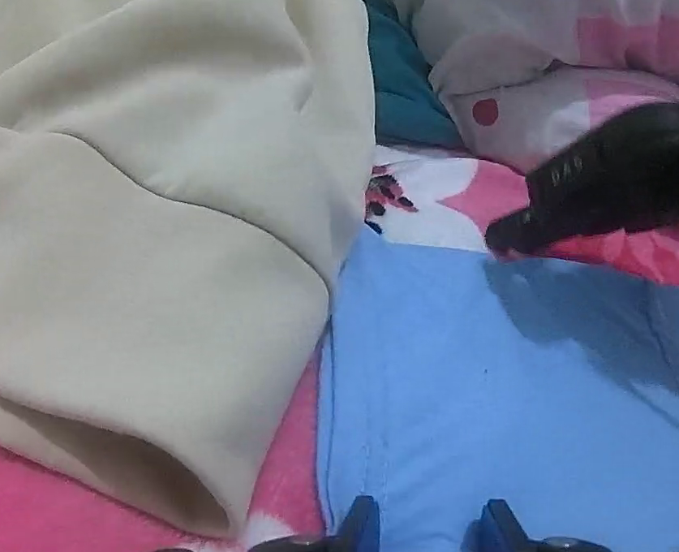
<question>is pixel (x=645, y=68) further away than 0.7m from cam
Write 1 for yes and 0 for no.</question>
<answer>0</answer>
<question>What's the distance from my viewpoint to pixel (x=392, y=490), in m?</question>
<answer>0.158m</answer>
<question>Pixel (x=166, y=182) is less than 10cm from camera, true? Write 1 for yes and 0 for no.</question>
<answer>0</answer>
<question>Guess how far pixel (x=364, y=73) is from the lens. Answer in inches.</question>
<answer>12.3in</answer>
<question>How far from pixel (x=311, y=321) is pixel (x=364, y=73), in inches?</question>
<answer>6.6in</answer>
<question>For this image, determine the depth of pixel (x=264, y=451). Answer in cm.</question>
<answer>16.5cm</answer>
